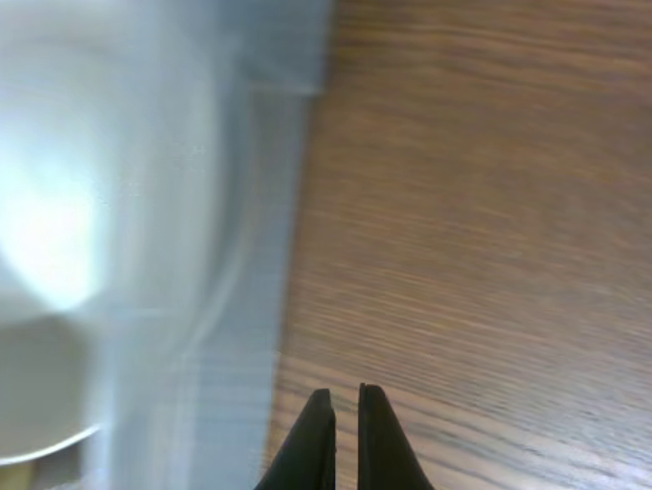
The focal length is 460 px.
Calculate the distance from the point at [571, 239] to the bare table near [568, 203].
14 millimetres.
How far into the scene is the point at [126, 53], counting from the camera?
211 millimetres.
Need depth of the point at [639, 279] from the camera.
177 millimetres.
